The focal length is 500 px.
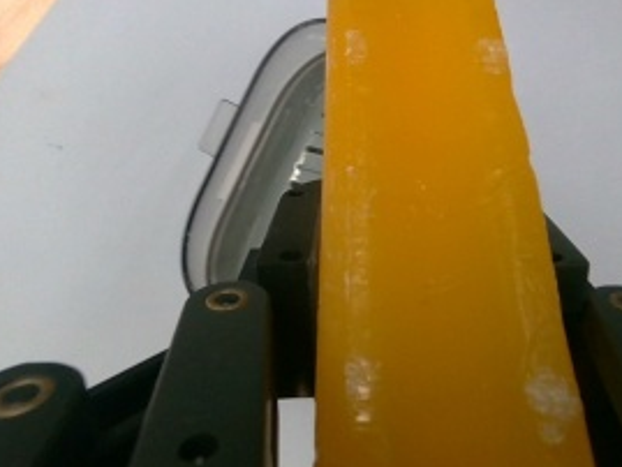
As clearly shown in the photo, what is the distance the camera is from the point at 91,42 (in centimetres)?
27.4

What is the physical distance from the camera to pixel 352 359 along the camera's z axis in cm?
6.8

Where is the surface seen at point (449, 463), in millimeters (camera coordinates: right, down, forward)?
(17, 29, 61)

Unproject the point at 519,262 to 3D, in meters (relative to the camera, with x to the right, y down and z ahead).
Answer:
(0.031, 0.004, 0.071)

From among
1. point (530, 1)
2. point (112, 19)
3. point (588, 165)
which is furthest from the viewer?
point (112, 19)

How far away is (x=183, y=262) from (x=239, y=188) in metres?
0.04

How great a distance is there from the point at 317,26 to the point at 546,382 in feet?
0.52

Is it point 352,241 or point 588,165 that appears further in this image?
point 588,165

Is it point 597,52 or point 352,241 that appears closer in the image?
point 352,241

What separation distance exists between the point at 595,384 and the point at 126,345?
0.20 metres

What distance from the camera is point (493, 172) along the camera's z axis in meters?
0.08

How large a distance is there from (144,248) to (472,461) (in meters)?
0.21

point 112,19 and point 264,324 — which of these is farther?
point 112,19

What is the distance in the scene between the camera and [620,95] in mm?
217

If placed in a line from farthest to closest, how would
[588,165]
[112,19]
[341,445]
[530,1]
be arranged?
[112,19] → [530,1] → [588,165] → [341,445]

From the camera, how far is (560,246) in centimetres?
8.3

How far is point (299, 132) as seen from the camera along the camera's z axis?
0.691 ft

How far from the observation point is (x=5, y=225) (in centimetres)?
25.6

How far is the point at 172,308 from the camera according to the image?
232mm

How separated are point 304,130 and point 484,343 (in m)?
0.16

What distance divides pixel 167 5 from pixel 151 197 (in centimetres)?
10.5

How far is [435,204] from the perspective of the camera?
0.08 metres

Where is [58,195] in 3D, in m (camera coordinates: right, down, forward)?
(-0.120, -0.018, 0.255)
